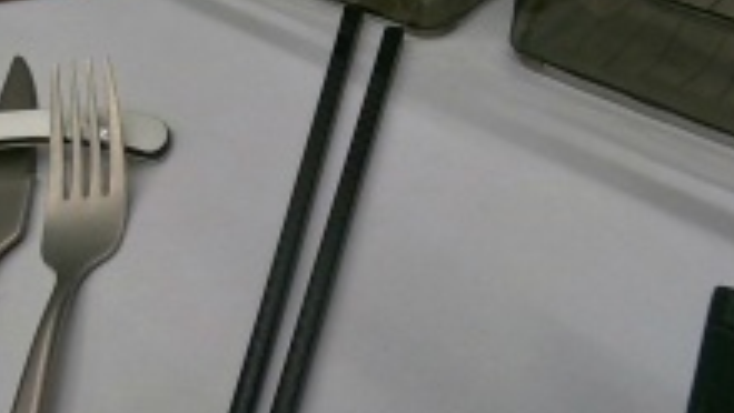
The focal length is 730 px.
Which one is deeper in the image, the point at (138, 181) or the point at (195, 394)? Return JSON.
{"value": "point at (138, 181)"}
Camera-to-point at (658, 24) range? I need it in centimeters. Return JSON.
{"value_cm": 19.3}
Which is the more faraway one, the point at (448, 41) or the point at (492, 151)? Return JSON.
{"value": "point at (448, 41)"}
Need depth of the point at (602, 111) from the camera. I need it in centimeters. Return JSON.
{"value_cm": 21.1}
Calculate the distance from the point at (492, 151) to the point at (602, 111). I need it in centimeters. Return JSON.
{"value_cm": 3.4}
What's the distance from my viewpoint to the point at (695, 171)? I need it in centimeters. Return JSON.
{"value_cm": 19.4}
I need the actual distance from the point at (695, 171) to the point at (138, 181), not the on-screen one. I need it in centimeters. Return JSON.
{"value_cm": 14.6}
